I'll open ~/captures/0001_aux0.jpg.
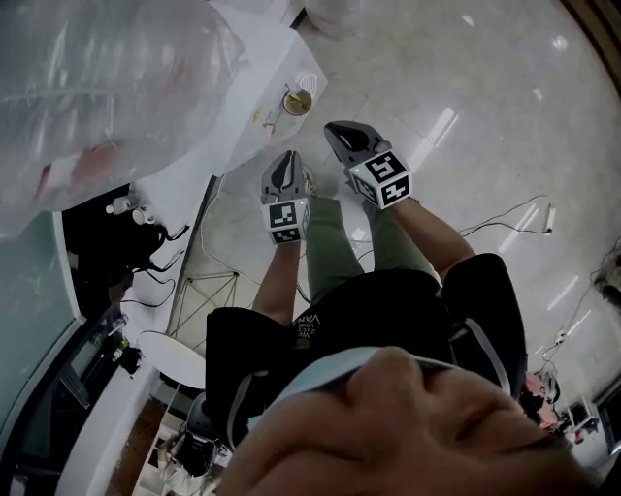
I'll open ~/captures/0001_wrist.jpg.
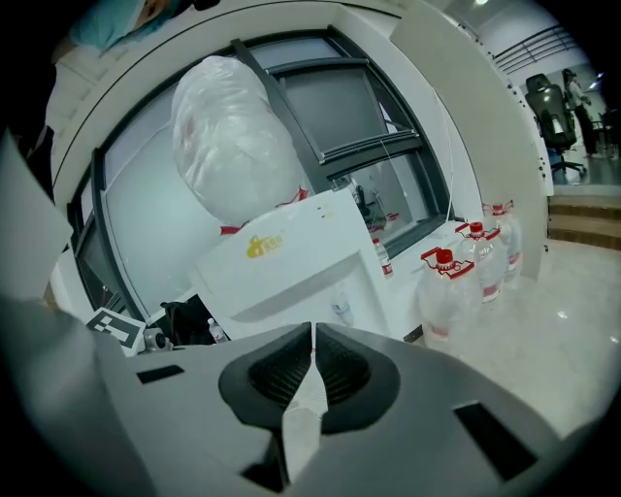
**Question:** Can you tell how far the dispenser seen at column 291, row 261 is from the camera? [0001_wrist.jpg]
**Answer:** about 21.9 cm

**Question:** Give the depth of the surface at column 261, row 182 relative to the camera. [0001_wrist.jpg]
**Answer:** about 22.9 cm

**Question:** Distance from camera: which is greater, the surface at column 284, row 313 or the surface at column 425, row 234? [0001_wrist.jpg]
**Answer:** the surface at column 425, row 234

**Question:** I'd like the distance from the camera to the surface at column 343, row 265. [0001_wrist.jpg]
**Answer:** about 24.8 cm

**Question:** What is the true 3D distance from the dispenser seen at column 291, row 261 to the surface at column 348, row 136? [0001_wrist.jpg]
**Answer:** about 106.6 cm

